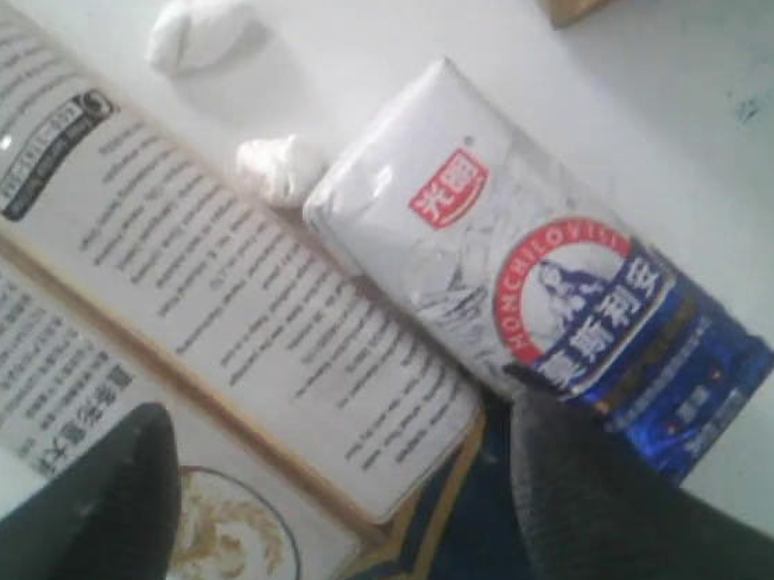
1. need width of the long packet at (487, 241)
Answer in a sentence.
The physical width of the long packet at (487, 241) comes out to 4.5 centimetres.
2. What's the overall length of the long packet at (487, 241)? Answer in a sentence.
Along its longest axis, the long packet at (487, 241) measures 9.7 centimetres.
